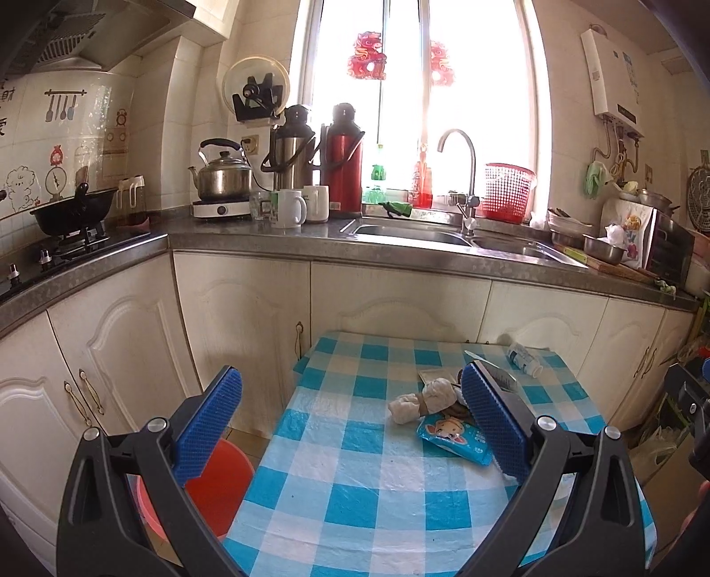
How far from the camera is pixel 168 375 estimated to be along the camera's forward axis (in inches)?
25.79

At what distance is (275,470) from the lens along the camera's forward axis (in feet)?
0.900

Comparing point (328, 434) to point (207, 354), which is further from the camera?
point (207, 354)

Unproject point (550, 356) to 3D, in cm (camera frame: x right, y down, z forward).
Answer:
(49.2, 16.2, 52.7)

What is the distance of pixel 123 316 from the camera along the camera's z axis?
0.485 meters

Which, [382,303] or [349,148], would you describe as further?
[349,148]

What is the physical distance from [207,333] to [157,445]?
29.97 inches

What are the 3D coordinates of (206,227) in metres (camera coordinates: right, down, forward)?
(-0.399, -0.173, 0.660)

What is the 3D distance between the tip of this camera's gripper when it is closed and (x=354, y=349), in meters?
0.437

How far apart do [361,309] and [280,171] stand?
0.583 m

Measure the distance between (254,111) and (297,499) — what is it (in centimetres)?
119.6

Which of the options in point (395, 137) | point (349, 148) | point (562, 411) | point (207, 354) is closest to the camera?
point (562, 411)

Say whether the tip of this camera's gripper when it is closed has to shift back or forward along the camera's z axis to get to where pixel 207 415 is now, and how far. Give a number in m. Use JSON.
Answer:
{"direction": "back", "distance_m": 0.051}

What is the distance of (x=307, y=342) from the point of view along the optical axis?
0.662m

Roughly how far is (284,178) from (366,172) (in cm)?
34.7

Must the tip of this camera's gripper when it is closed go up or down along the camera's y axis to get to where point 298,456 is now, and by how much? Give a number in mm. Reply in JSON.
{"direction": "down", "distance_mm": 179}

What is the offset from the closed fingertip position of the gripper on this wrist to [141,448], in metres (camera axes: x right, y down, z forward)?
(-0.060, 0.010, -0.080)

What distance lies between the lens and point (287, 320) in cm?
64.9

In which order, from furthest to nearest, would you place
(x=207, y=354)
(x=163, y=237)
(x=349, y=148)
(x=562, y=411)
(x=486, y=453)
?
(x=349, y=148)
(x=207, y=354)
(x=163, y=237)
(x=562, y=411)
(x=486, y=453)

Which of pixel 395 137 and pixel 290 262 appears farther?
pixel 395 137

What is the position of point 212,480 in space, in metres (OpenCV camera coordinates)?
(-0.277, 0.379, 0.393)

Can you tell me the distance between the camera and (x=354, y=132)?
2.625 ft

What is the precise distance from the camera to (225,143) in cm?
74.4

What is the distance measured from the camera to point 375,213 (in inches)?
40.01

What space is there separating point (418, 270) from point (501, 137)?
3.033 feet

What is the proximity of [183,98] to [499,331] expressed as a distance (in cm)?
136.9

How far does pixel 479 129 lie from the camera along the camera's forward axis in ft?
3.138
